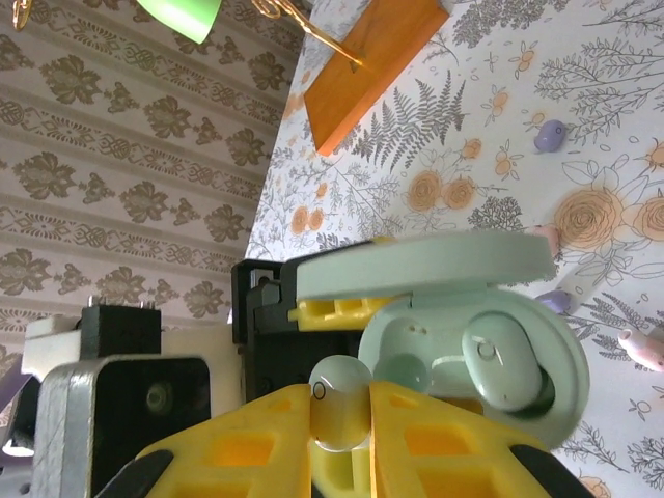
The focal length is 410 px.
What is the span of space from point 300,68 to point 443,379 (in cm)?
64.6

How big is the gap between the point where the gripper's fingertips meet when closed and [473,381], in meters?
0.03

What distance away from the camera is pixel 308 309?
13.4 cm

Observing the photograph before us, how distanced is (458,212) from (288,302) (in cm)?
24.2

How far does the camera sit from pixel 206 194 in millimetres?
703

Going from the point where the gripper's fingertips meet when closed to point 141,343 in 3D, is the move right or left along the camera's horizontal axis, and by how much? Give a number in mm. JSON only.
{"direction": "left", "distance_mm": 61}

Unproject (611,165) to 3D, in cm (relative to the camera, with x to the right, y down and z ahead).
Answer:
(17.6, -5.3, 25.5)

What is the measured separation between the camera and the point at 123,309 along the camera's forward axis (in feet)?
0.40

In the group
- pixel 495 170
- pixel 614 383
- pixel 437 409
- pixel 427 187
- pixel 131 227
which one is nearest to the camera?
pixel 437 409

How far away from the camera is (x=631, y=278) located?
0.23 metres

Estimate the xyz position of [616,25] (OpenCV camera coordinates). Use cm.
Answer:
(19.0, -15.1, 27.0)

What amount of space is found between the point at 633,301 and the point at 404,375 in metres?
0.19

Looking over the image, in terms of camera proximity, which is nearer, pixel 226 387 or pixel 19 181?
pixel 226 387

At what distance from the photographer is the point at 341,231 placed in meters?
0.47

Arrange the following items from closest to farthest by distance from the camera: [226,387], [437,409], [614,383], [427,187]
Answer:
[437,409] < [226,387] < [614,383] < [427,187]

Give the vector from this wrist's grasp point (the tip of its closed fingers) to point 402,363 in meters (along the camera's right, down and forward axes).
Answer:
(0.018, -0.003, 0.020)

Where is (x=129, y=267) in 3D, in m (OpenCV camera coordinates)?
(-0.332, 0.030, 0.650)

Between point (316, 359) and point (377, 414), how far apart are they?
0.09 metres

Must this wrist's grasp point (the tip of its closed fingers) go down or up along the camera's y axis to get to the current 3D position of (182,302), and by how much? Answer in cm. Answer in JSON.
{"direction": "down", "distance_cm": 5.8}

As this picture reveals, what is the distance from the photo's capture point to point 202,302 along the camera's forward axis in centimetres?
72.6

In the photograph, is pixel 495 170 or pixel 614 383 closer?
pixel 614 383

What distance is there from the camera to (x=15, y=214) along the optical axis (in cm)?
55.9

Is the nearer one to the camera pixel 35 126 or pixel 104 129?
pixel 35 126

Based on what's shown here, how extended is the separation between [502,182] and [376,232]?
143mm

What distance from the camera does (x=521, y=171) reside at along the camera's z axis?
30.4 cm

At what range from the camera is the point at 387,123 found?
1.459 feet

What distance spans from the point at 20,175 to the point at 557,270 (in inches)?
26.05
